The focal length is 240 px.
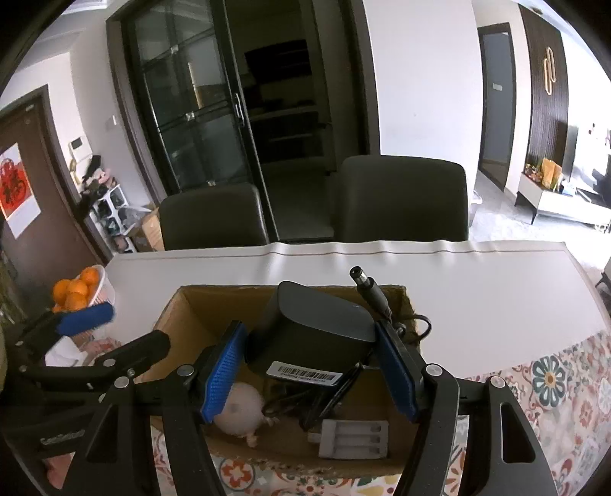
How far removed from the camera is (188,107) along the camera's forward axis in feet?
3.551

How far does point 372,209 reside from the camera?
61.4 cm

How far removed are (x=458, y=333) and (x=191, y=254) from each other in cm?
59.6

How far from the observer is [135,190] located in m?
1.394

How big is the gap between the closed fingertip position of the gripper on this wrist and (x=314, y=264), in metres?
0.328

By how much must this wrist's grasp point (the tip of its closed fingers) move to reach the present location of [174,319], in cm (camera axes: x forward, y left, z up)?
(8.9, 14.5, -2.4)

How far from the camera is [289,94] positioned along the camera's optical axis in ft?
7.429

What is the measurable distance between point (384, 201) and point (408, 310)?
1.588 ft

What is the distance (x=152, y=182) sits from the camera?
53.68 inches

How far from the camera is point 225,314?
0.248 metres

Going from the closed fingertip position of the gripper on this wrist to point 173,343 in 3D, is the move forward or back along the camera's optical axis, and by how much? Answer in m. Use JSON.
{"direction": "forward", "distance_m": 0.080}

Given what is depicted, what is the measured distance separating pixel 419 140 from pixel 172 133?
1.516m

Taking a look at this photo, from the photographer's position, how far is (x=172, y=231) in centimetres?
61.4

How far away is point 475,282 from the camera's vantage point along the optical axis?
0.353 meters

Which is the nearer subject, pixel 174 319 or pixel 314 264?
pixel 174 319

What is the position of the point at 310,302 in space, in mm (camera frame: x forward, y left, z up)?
(104, -1, -18)

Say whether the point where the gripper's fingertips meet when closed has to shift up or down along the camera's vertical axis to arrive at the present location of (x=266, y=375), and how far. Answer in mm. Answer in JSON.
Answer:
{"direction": "down", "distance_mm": 19}

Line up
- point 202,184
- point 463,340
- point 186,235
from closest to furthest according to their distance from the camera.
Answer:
1. point 463,340
2. point 186,235
3. point 202,184

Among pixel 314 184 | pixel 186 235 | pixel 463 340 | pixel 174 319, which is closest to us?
pixel 174 319

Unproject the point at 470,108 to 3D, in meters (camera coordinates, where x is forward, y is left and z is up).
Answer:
(0.814, -0.849, 0.808)

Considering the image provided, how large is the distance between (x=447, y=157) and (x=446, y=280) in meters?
1.046

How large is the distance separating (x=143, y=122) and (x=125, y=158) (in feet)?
1.009

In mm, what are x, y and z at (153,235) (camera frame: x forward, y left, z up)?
(1511, 1184, 208)

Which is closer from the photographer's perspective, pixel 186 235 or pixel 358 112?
pixel 186 235

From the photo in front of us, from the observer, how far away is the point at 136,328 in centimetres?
38.8

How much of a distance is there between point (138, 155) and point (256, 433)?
1.760m
